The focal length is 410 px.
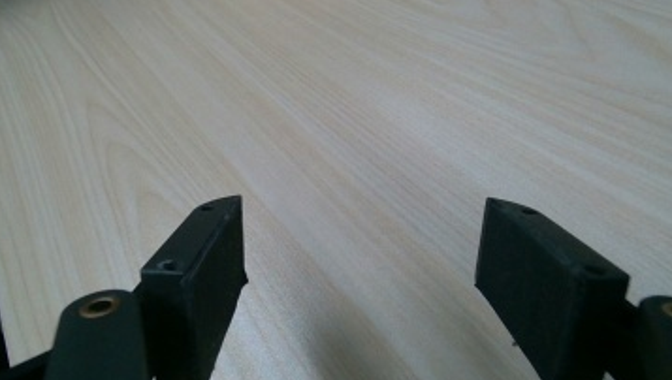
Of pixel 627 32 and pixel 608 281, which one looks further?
pixel 627 32

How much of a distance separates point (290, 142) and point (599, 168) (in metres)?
0.108

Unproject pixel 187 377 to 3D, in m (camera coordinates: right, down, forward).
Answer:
(-0.025, 0.032, 0.068)

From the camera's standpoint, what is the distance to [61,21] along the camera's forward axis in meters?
0.276

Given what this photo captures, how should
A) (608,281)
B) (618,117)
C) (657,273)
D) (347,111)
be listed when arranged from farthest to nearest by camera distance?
1. (347,111)
2. (618,117)
3. (657,273)
4. (608,281)

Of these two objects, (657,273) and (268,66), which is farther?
(268,66)

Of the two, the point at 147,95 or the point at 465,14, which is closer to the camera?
the point at 465,14

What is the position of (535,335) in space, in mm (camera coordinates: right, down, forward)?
(36, 27, 75)

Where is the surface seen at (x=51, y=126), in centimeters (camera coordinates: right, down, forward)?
(-15.0, -3.3, 21.0)

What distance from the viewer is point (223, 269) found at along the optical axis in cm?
8.3

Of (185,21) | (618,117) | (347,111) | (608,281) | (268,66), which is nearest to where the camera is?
(608,281)

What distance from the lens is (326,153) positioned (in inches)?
6.27

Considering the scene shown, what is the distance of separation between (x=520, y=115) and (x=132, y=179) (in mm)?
158

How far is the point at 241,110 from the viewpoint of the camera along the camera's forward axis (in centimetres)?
18.4

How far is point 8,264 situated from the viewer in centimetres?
16.5

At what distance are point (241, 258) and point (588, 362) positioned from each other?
0.238 feet

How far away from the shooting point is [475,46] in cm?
17.3

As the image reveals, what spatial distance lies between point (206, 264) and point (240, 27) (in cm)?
18.2

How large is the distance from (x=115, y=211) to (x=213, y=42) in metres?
0.105

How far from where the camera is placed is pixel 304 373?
0.382 ft

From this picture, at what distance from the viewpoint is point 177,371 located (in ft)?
0.223

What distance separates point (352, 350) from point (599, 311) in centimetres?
6.9

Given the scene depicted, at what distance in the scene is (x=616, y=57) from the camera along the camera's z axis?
153mm
